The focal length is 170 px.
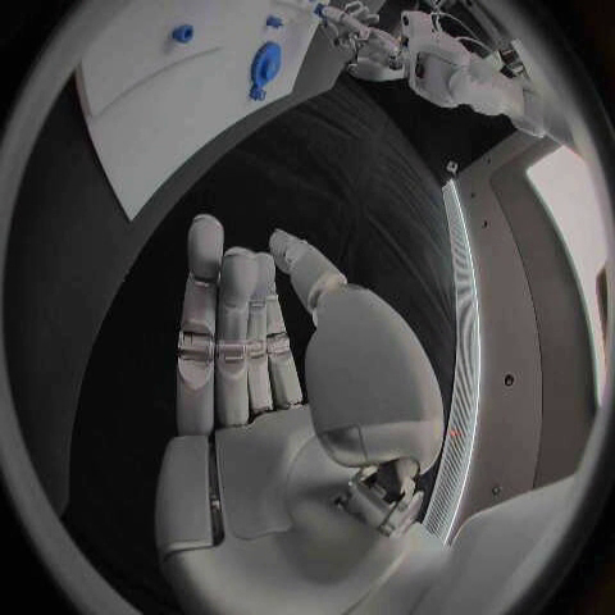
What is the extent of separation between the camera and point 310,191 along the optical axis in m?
0.820

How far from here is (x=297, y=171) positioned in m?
0.816

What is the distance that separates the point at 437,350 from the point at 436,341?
5.5cm

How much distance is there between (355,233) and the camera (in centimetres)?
88.4

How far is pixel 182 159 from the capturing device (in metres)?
0.162

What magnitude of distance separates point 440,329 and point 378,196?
37.37 inches

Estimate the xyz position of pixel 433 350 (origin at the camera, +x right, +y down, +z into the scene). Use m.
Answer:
(0.945, 0.250, 1.017)

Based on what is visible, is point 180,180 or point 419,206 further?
point 419,206

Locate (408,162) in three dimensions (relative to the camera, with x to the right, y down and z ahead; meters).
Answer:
(1.258, -1.386, 1.553)

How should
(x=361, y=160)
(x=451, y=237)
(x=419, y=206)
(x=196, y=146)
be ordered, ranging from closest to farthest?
(x=196, y=146)
(x=361, y=160)
(x=419, y=206)
(x=451, y=237)

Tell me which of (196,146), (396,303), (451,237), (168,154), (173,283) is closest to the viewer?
(168,154)

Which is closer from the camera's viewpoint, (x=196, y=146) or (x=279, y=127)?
(x=196, y=146)

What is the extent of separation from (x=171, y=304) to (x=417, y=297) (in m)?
1.304

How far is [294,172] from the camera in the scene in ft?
2.643

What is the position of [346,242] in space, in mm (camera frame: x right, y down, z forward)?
(225, -264, 842)

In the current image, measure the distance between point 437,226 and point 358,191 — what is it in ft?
4.205

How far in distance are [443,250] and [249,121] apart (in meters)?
2.030

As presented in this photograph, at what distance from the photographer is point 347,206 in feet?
2.977

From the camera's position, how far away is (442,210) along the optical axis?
176.6cm

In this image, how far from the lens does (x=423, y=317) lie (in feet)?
3.348

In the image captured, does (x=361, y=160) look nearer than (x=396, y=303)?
No

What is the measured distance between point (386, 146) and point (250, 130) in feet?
5.951

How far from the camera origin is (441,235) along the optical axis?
1.508 metres
